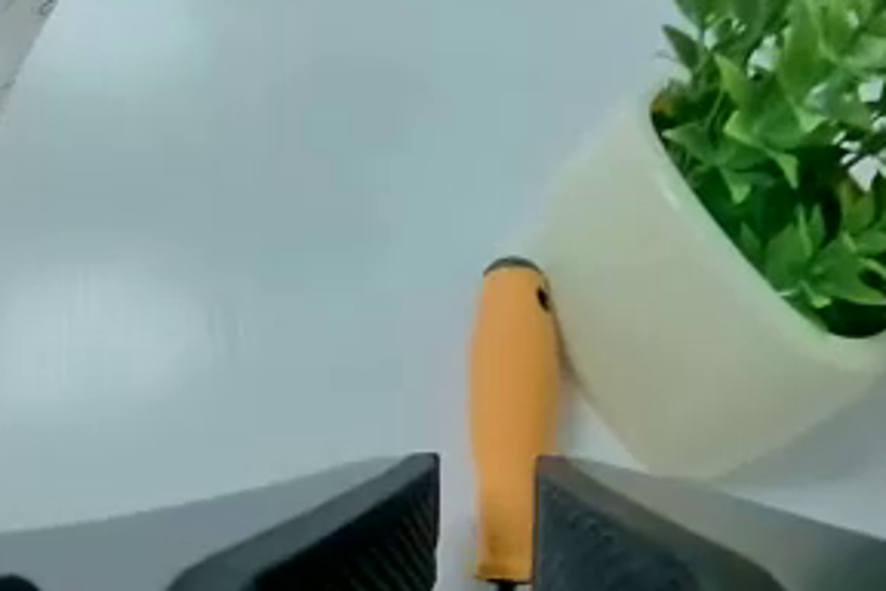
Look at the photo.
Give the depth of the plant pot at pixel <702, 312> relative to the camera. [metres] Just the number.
0.105
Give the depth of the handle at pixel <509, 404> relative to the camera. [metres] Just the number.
0.128
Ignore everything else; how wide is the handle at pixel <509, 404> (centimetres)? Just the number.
2.5
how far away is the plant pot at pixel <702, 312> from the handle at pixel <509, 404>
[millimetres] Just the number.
60
